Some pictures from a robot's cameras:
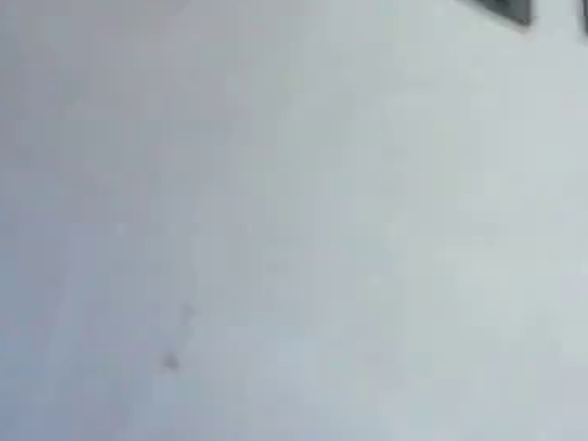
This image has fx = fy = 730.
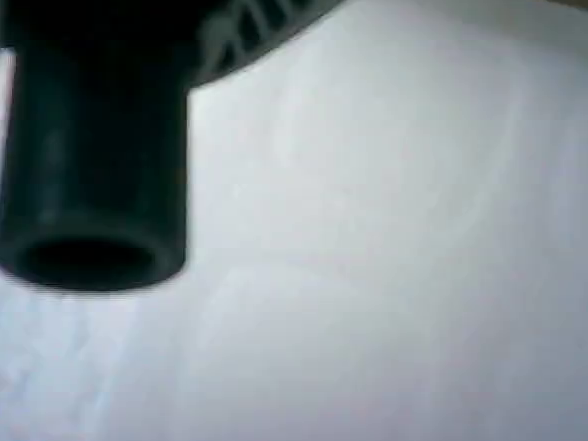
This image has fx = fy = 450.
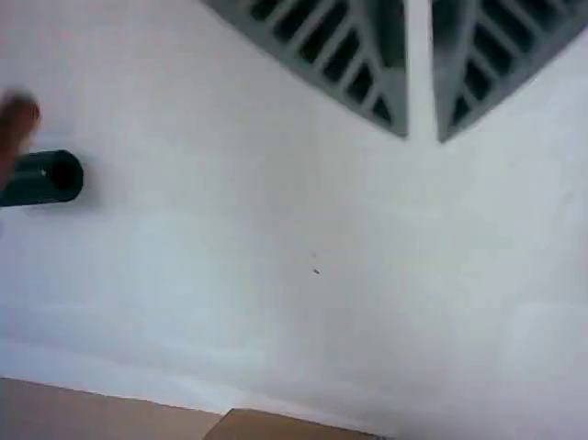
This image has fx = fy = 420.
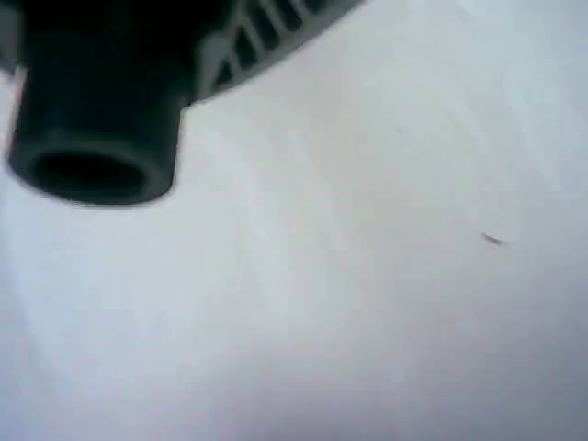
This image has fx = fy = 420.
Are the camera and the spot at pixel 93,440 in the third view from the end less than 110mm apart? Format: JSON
{"answer": false}
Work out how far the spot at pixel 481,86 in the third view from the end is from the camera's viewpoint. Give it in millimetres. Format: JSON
{"answer_mm": 236}
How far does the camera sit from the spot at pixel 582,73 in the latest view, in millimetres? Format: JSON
{"answer_mm": 181}
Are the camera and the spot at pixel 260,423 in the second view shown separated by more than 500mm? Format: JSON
{"answer": false}
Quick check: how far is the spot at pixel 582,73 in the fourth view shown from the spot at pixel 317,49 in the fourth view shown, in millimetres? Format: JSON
{"answer_mm": 116}
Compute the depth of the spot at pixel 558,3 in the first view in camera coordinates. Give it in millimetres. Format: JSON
{"answer_mm": 187}
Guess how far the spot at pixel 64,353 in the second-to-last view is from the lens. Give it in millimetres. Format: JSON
{"answer_mm": 214}
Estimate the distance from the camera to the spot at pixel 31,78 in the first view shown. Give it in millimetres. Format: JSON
{"answer_mm": 172}
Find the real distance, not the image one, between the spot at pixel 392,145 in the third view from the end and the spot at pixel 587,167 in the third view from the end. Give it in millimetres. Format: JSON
{"answer_mm": 108}
